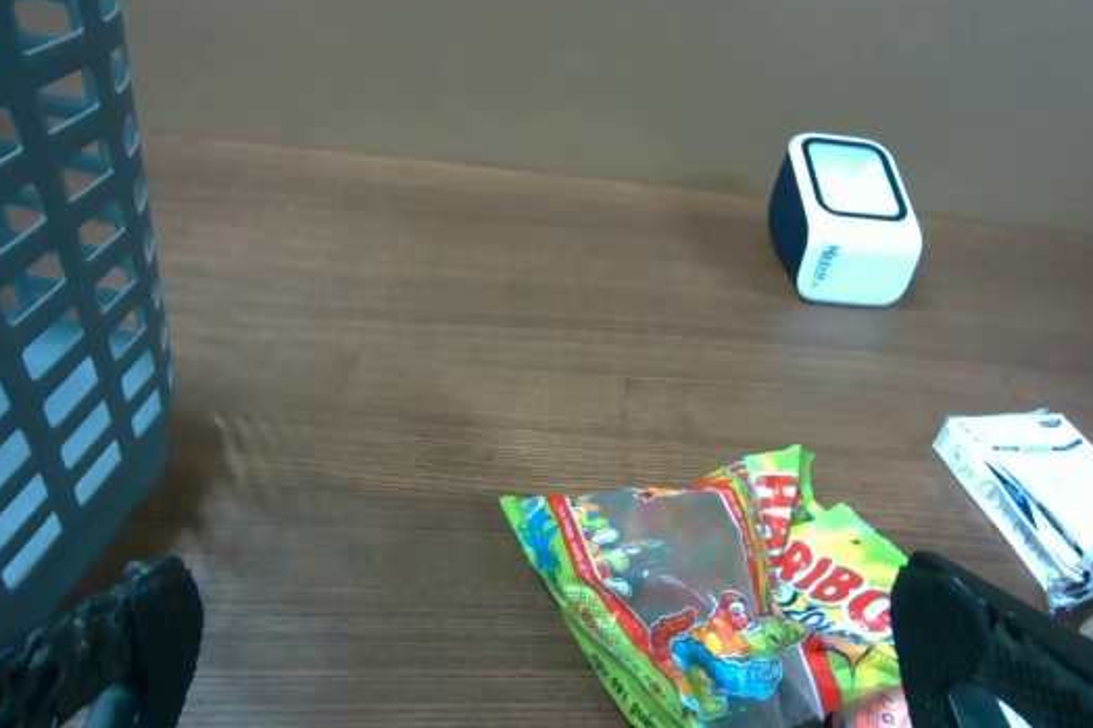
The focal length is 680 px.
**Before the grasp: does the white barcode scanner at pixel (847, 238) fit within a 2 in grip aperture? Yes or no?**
No

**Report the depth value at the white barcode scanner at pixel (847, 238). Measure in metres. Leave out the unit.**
0.483

